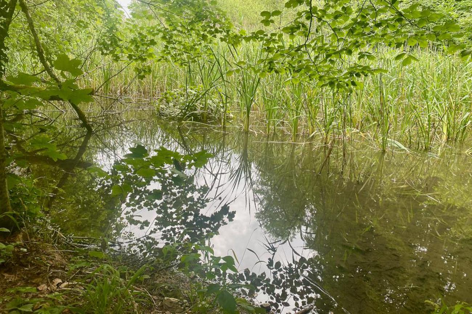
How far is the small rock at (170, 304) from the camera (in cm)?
98.3
